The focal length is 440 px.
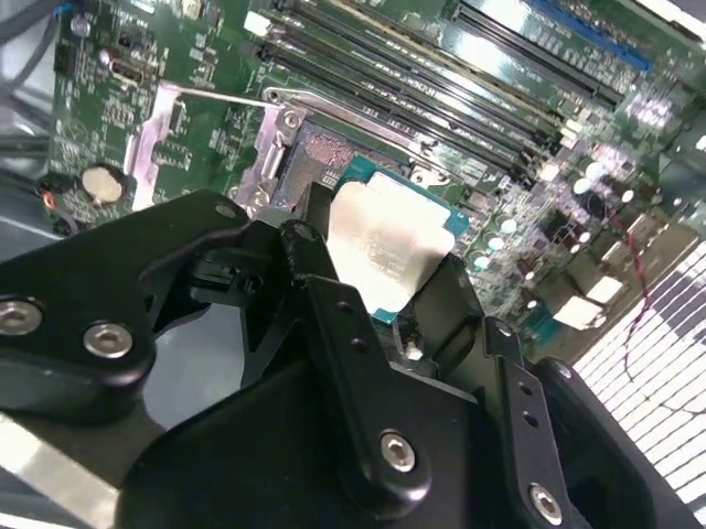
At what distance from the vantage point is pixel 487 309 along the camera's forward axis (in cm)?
28.0

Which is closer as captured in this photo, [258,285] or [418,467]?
[418,467]

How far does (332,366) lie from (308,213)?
6.6cm

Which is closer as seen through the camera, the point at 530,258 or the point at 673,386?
the point at 530,258

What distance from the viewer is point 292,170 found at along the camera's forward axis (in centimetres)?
22.4

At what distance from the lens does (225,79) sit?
0.206m

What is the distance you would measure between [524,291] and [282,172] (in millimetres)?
163

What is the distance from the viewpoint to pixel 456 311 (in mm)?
133

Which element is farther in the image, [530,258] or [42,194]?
[530,258]

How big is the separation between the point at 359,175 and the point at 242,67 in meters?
0.107

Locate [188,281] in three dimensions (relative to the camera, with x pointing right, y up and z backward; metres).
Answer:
(-0.037, -0.004, -0.099)

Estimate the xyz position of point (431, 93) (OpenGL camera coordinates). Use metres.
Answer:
(0.038, 0.081, -0.207)

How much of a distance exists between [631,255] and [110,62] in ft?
0.910

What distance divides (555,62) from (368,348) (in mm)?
177

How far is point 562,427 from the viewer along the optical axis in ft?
0.340

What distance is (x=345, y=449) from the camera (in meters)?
0.062

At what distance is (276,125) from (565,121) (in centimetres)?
13.4

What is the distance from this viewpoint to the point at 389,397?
7.0cm

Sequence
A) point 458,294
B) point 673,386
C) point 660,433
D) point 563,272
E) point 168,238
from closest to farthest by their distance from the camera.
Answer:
point 168,238 < point 458,294 < point 563,272 < point 673,386 < point 660,433

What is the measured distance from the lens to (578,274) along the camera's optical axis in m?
0.249

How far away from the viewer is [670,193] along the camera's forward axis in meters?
0.226

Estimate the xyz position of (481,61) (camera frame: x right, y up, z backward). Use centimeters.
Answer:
(6.0, 9.2, -19.9)

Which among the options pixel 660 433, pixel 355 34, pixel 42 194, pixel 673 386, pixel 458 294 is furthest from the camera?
pixel 660 433
